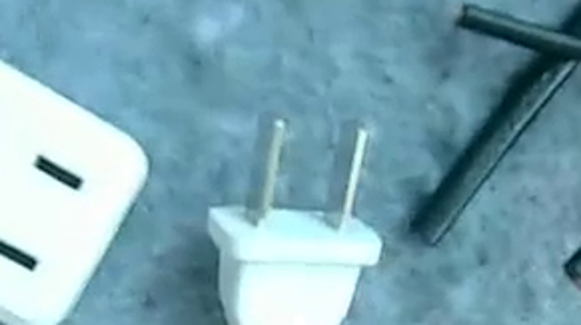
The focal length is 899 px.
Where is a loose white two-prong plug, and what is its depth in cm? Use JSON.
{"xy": [292, 281], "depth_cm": 12.8}
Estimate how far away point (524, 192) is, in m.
0.14
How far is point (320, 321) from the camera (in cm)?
13.0
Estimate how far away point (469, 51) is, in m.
0.14
